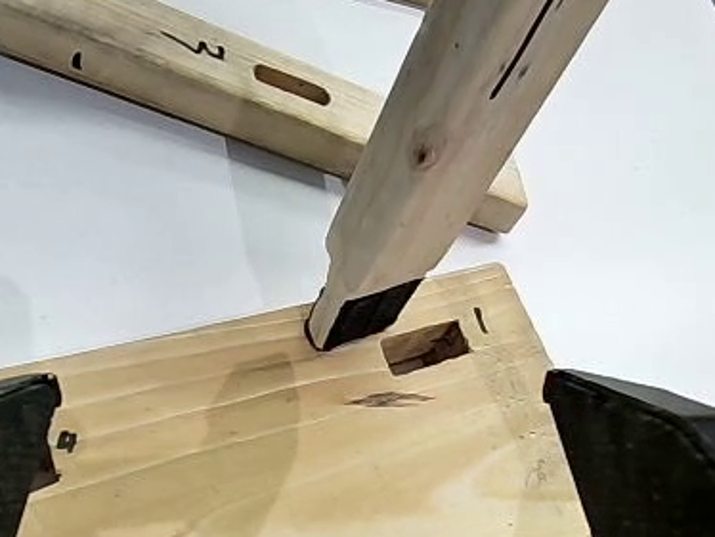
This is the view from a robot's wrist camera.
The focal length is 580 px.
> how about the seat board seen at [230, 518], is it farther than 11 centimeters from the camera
Yes.
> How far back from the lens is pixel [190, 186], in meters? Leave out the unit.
0.224
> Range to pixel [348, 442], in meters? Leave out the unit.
0.171
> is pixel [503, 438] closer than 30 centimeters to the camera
Yes.
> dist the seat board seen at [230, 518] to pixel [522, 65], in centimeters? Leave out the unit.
12.7
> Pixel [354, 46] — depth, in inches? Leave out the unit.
12.2
